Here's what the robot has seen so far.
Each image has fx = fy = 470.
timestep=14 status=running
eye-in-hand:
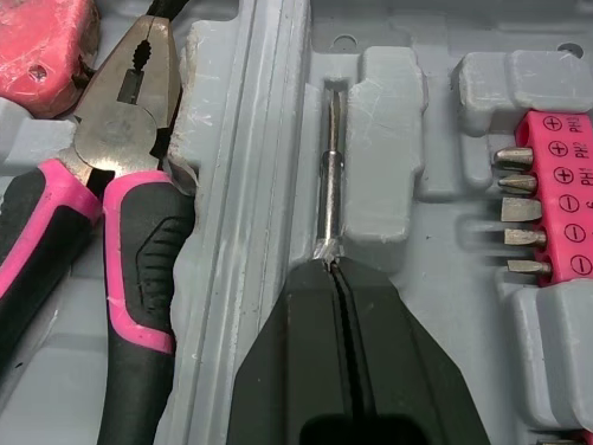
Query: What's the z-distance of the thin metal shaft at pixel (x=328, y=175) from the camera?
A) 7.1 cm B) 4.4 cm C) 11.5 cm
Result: C)
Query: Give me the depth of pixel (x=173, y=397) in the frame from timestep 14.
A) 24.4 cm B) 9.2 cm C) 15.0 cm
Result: B)
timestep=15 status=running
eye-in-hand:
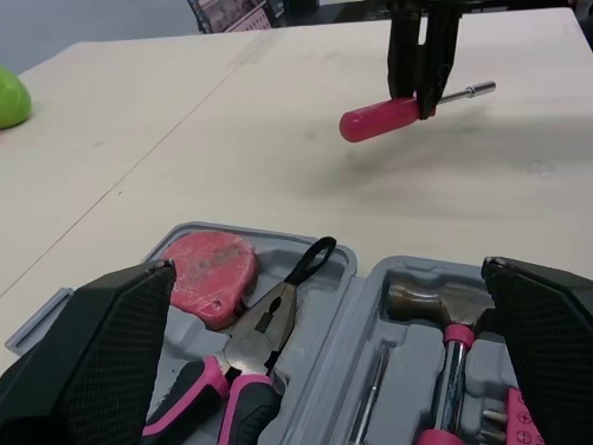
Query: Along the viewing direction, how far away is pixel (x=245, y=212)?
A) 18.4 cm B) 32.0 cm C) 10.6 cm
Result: B)
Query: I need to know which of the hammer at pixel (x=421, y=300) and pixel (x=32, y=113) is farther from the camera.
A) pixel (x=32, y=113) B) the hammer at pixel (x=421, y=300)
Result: A)
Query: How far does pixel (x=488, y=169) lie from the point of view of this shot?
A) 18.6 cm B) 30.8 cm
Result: B)
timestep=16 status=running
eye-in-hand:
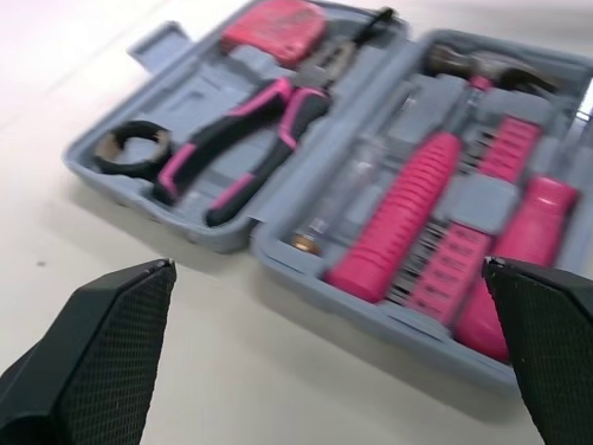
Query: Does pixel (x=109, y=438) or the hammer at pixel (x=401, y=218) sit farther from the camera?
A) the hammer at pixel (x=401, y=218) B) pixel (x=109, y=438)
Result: A)
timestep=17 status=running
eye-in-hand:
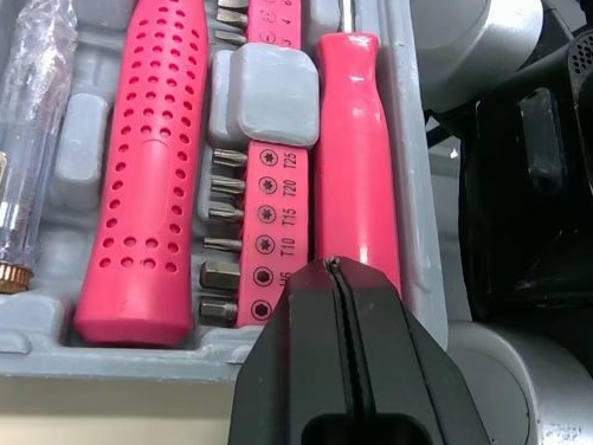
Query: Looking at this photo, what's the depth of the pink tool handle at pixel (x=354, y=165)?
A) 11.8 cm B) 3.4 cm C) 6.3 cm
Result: A)
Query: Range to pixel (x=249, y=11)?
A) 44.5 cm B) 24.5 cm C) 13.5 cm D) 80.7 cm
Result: C)
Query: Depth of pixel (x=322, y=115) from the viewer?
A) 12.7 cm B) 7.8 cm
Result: A)
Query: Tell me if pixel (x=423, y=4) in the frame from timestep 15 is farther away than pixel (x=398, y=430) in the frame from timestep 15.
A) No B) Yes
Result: B)
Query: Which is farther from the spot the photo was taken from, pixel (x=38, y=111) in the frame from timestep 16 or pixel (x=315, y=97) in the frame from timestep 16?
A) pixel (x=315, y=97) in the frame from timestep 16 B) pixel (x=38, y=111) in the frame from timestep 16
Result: B)
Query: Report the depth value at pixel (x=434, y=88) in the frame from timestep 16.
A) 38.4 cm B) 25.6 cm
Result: B)
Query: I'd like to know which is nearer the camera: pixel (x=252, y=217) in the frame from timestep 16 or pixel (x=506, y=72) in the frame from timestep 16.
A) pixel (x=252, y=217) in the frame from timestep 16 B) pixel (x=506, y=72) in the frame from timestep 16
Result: A)
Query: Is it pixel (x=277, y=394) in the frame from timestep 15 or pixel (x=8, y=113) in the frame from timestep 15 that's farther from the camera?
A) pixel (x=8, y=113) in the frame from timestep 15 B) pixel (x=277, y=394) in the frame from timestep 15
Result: A)
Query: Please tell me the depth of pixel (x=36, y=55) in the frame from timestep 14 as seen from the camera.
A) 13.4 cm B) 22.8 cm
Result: A)
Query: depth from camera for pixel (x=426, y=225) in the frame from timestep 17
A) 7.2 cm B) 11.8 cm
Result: B)
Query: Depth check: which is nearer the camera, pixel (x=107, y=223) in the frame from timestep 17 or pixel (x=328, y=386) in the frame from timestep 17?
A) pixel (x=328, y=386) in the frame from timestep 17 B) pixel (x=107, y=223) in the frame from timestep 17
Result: A)
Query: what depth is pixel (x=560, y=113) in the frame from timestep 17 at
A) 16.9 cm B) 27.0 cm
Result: A)
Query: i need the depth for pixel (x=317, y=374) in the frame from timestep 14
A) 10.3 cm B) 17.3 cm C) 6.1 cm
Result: C)
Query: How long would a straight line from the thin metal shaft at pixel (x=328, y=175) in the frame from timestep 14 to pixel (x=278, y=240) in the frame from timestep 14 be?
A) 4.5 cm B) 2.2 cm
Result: B)
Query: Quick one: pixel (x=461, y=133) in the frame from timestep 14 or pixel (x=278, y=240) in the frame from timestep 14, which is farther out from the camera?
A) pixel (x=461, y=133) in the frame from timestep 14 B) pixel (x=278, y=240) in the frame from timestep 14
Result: A)
